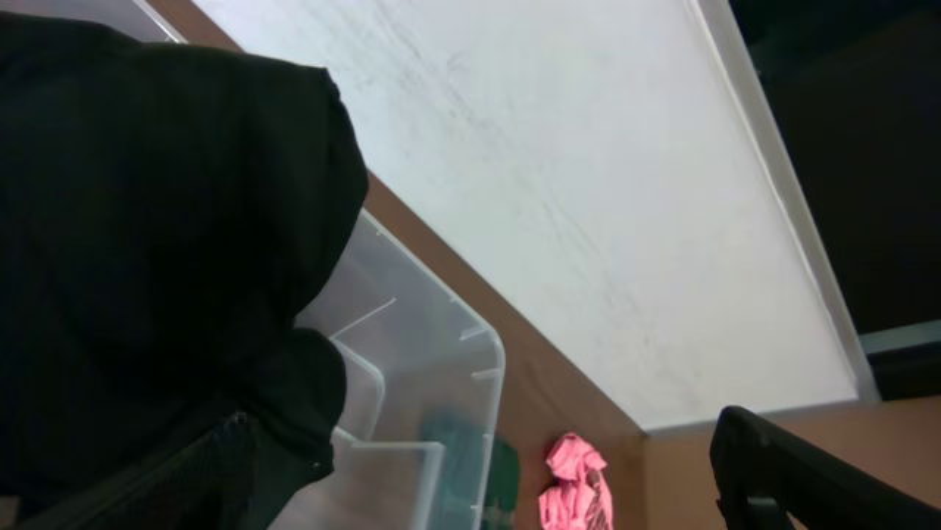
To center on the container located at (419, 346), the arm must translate left.
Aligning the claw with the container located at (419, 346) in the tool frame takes 4.7 cm left and 17.4 cm down.
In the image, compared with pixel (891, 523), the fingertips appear higher.
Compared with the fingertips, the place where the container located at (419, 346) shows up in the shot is higher.
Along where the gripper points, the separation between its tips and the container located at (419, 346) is 27.3 cm.
